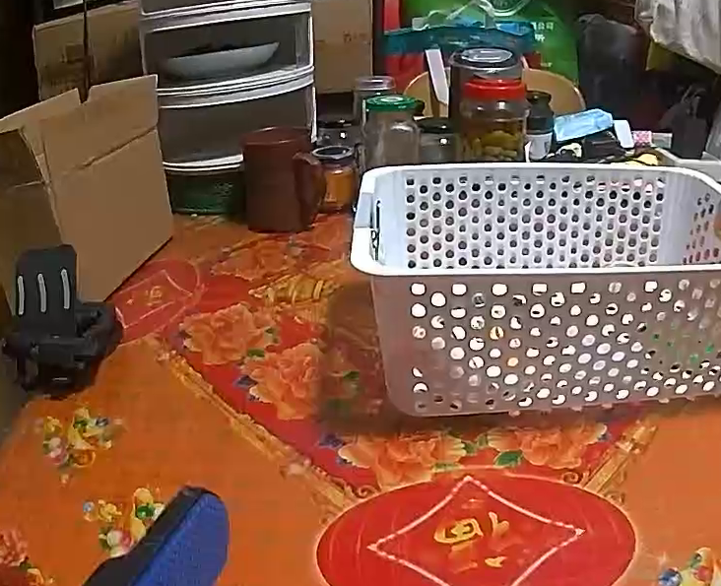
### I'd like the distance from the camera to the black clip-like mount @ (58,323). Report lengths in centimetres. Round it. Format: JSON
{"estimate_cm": 47}

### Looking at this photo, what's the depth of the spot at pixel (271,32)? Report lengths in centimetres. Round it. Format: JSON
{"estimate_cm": 74}

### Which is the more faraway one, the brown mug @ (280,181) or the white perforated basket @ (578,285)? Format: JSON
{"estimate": "brown mug"}

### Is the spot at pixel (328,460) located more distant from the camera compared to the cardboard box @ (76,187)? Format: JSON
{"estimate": false}

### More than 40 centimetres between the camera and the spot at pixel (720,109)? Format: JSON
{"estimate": true}

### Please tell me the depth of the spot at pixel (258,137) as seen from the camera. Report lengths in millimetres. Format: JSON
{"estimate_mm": 706}

